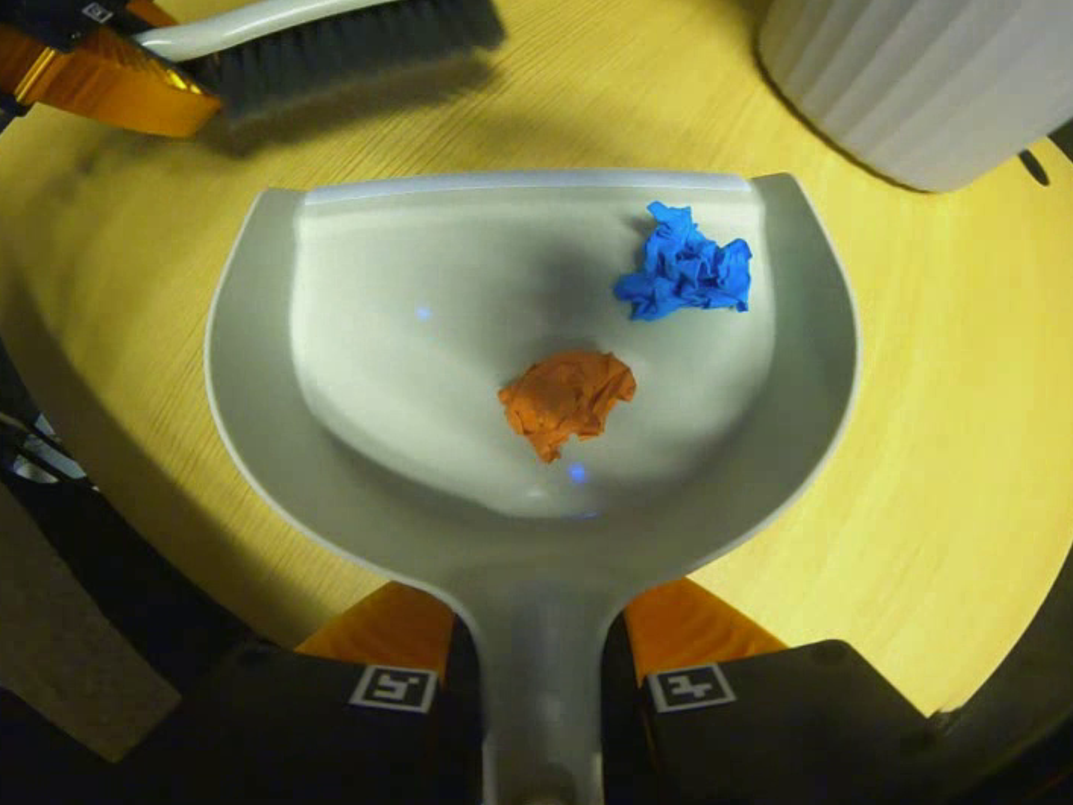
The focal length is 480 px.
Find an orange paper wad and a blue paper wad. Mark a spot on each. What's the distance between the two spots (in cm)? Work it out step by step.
Orange paper wad: pixel (566, 398), depth ≈ 16.9 cm
Blue paper wad: pixel (685, 265), depth ≈ 17.1 cm
Difference across the image ≈ 7.0 cm
Depth difference = 17.1 − 16.9 = 0.2 cm
Distance = √(difference across the image² + depth difference²) = √(7.0² + 0.2²) = 7.0 cm
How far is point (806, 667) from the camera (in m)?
0.060
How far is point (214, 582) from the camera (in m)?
0.165
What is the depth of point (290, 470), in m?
0.136
